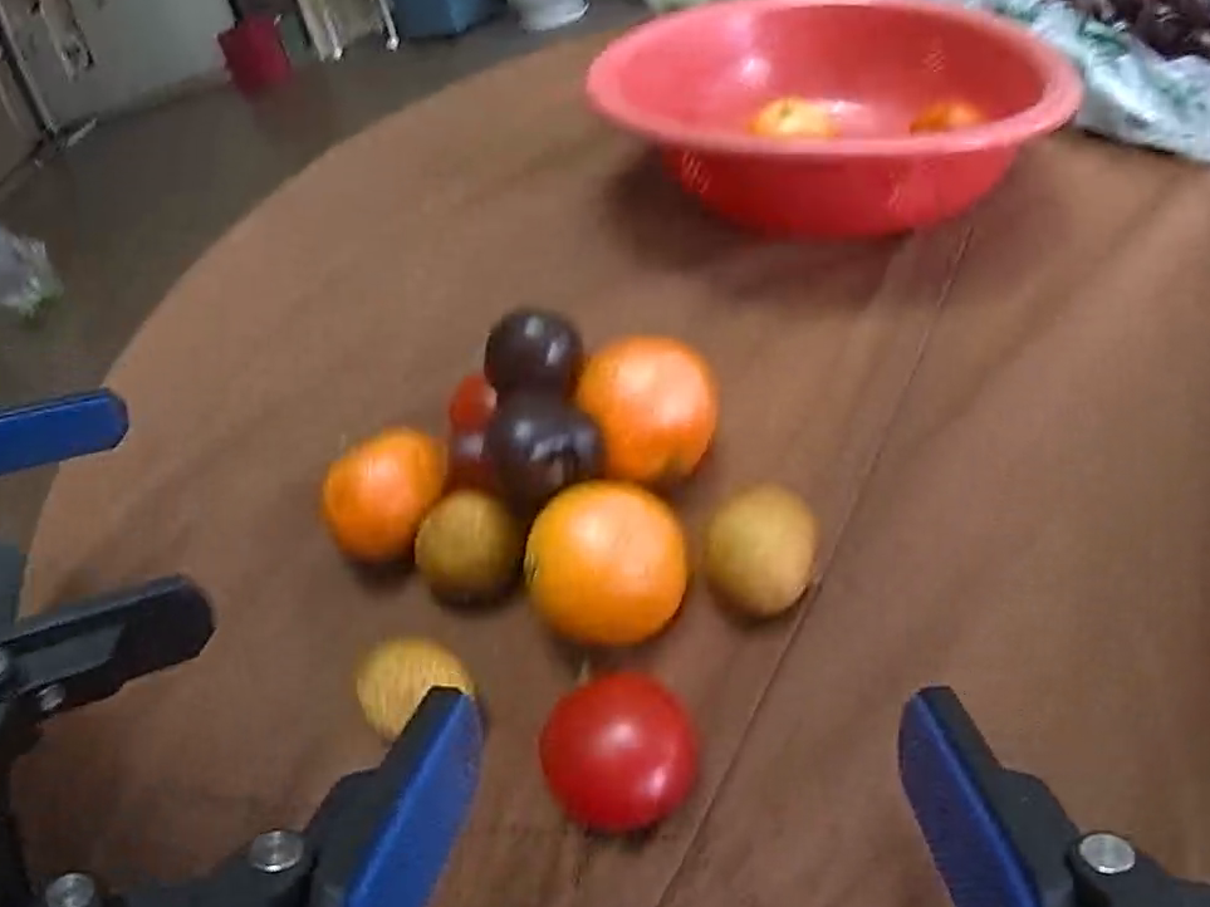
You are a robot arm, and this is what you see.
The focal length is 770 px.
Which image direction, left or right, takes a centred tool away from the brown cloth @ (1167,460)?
Left
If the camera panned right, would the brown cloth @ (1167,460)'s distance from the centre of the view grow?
No
